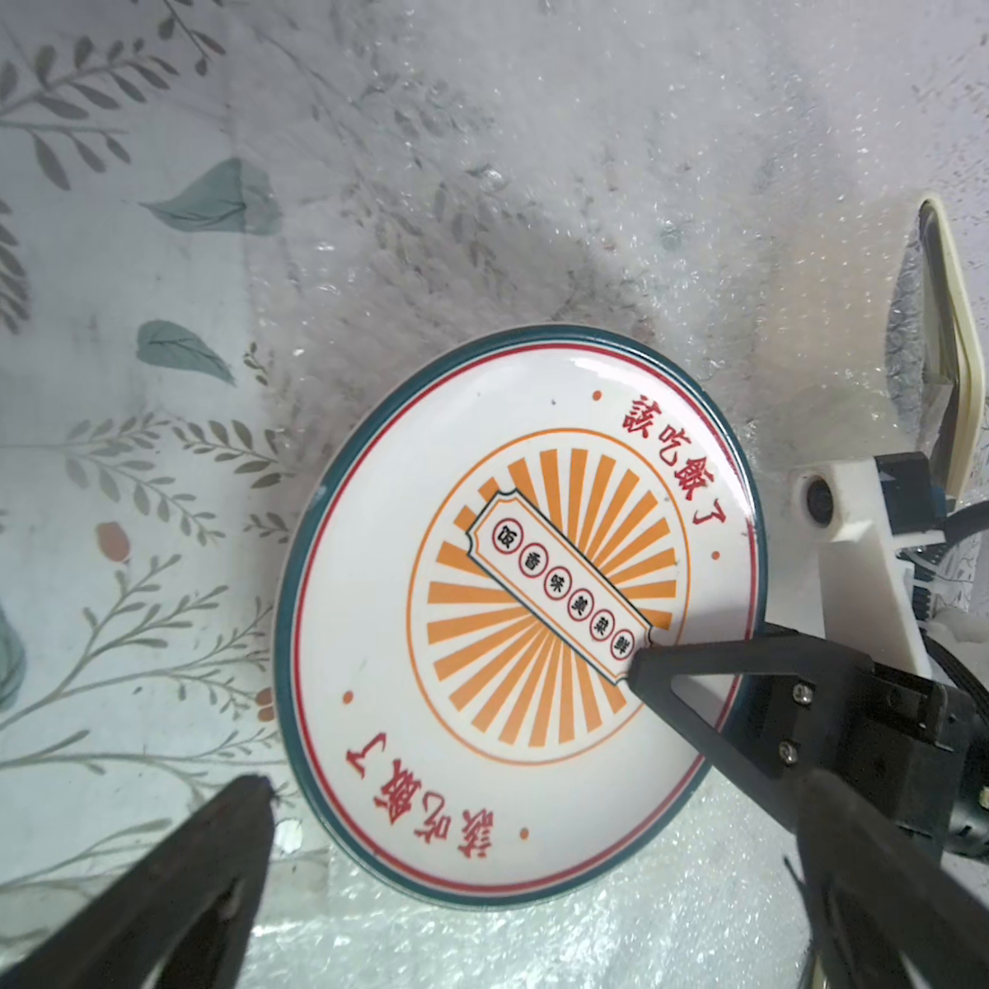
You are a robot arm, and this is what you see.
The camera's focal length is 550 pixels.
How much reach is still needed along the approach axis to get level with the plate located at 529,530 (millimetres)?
Roughly 104 mm.
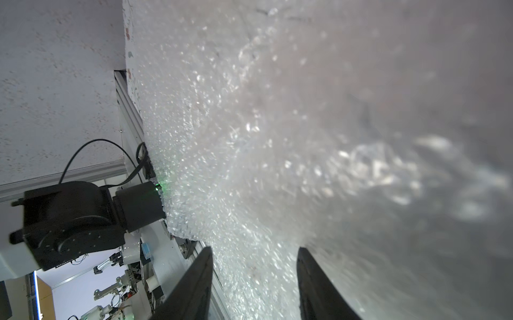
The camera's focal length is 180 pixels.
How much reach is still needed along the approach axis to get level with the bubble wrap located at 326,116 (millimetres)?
Roughly 22 mm.
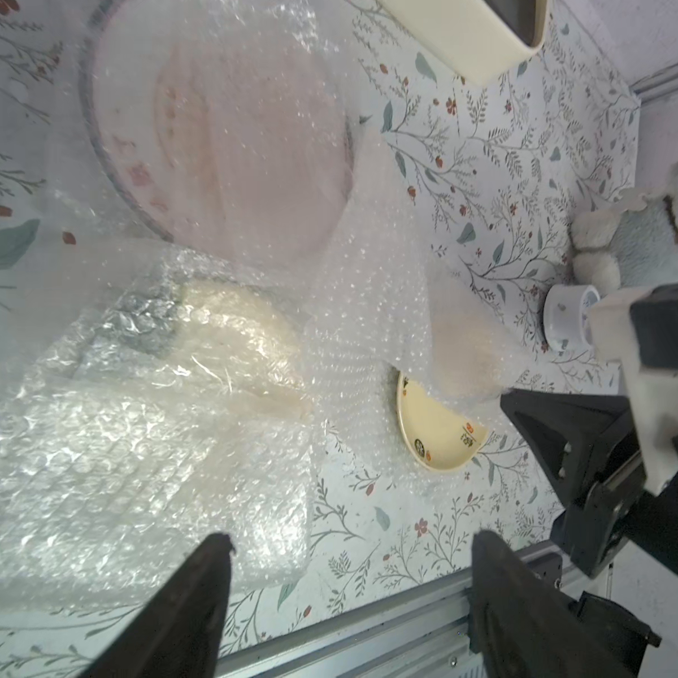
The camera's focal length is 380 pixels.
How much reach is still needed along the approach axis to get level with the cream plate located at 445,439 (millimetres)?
Roughly 250 mm.
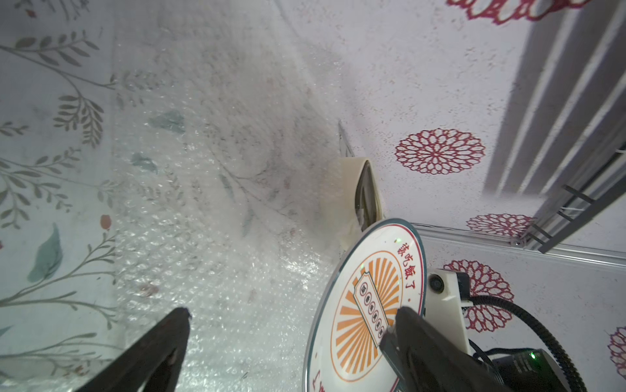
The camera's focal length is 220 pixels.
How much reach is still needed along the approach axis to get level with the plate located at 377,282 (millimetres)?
Roughly 79 mm.
